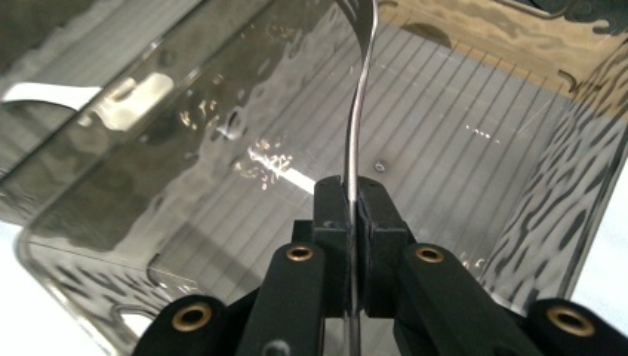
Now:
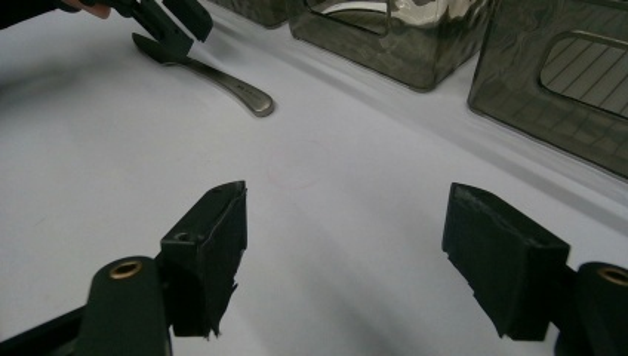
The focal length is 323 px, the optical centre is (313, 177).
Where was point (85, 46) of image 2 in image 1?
out of view
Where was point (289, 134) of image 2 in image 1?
out of view
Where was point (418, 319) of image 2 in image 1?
out of view
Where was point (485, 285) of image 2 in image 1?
on the gripper
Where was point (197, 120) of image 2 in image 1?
out of view
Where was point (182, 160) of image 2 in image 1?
out of view
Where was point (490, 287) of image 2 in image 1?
on the gripper
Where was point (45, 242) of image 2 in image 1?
out of view
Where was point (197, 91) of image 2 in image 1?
out of view
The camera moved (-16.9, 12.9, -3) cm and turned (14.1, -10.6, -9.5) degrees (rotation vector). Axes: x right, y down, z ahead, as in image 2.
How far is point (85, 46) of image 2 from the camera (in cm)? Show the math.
Same point in image 1: out of view, so can't triangulate
Depth ≈ 35.0 cm
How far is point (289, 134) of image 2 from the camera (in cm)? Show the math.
Same point in image 1: out of view, so can't triangulate
Depth ≈ 21.4 cm
